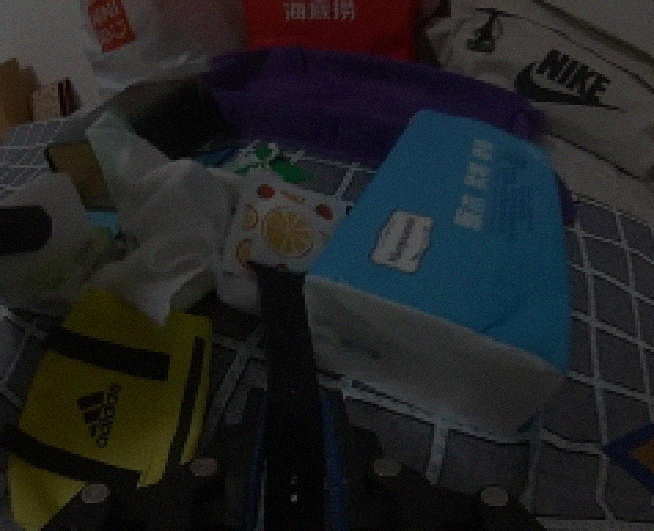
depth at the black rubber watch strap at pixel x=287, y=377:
11.7 centimeters
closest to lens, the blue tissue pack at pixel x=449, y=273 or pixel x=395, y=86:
the blue tissue pack at pixel x=449, y=273
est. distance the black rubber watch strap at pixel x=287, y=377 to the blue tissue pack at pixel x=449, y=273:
6.4 centimeters
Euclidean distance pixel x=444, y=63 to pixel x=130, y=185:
40.5 centimeters
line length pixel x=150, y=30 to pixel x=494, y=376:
52.0 centimeters
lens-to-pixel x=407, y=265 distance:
10.5 centimeters
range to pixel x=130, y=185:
15.3 centimeters
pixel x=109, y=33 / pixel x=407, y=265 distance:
52.6 centimeters
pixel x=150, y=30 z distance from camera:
35.6 centimeters
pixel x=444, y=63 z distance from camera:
38.6 centimeters
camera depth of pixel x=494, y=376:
9.7 centimeters
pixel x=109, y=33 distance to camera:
35.1 centimeters
